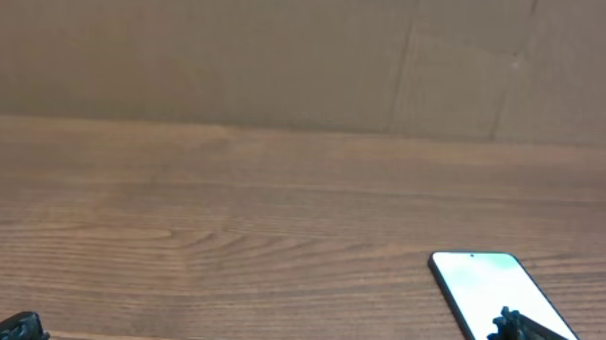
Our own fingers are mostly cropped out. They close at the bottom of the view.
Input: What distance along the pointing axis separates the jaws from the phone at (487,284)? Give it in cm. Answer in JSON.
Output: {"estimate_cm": 20.7}
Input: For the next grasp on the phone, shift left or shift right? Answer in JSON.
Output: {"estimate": "right"}
